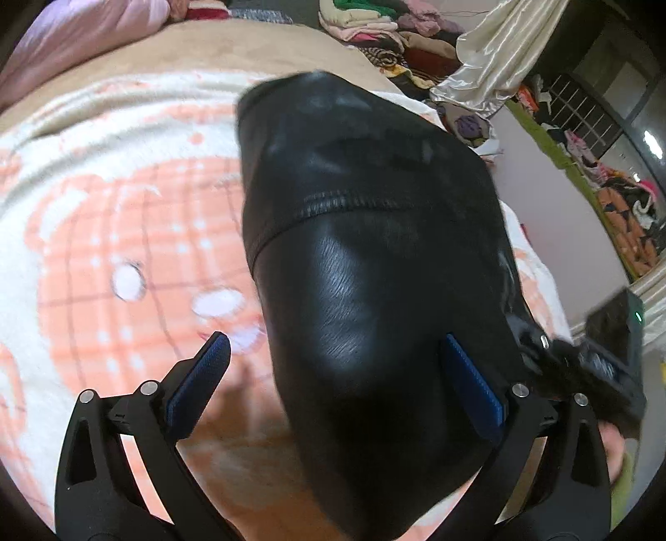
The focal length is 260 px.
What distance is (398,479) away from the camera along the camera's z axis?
78mm

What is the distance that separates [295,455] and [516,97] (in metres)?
2.06

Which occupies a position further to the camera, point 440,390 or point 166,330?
point 166,330

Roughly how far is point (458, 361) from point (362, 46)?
152.7 centimetres

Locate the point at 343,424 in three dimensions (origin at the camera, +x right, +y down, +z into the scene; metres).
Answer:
(0.004, 0.065, 0.090)

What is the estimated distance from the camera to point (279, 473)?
11.1 centimetres

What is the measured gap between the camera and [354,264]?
4.05 inches

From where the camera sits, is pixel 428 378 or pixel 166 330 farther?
pixel 166 330

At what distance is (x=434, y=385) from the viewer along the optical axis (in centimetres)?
9.1

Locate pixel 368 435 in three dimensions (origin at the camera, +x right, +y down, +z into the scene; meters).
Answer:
(0.015, 0.069, 0.087)

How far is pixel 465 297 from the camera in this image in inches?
4.45

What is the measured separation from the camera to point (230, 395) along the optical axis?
0.13m

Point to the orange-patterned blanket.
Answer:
(104, 233)

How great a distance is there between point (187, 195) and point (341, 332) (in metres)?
0.18

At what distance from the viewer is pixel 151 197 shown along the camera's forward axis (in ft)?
0.57

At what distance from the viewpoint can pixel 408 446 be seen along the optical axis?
0.272 ft

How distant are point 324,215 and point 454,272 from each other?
0.07 m

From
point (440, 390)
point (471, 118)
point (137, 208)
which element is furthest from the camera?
point (471, 118)
